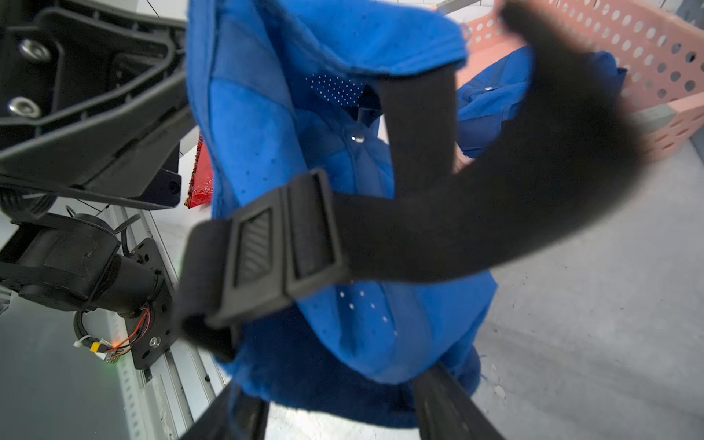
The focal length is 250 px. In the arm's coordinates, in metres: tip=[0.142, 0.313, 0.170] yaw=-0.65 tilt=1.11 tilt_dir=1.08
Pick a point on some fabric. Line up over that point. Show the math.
Fabric: pixel (292, 358)
Going straight down, the gripper lands at: (394, 389)
Error right in the image ≈ -0.001 m
Error up in the image ≈ -0.005 m, ignoring height (the point only appears above the landing spot because of the viewpoint)
Image right, in the arm's axes = (cos(yaw), sin(yaw)) = (cos(-0.65), sin(-0.65)) = (0.796, -0.605)
Image up, in the arm's axes = (-sin(yaw), cos(yaw)) = (0.605, 0.796)
Move = error right * image right + error up * image up = -0.001 * (0.796, -0.605) + (-0.005) * (0.605, 0.796) = (-0.004, -0.003) m
New position = tip + move = (0.142, 0.313) + (-0.004, -0.003) = (0.138, 0.310) m
Distance to move = sqrt((-0.004)^2 + (-0.003)^2) = 0.005 m
Lined up to begin with (within 0.02 m)? 0.005 < 0.02, so yes
